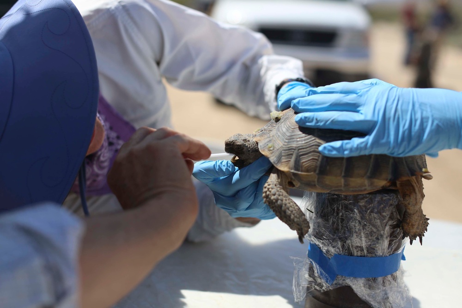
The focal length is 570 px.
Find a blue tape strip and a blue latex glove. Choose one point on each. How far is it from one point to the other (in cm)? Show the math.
Blue tape strip: at (355, 264), depth: about 64.2 cm
Blue latex glove: at (237, 186), depth: about 70.8 cm
Gap across the image: about 15.6 cm
Depth gap = 70.8 - 64.2 = 6.6 cm
Distance = sqrt(gap across the image^2 + depth gap^2) = sqrt(15.6^2 + 6.6^2) = 16.9 cm
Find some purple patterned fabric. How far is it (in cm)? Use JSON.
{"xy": [106, 149], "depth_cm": 82.8}
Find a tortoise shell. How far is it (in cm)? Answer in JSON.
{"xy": [329, 169], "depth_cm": 61.4}
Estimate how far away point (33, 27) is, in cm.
67.7
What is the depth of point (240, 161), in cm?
72.4
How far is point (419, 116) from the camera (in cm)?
60.0
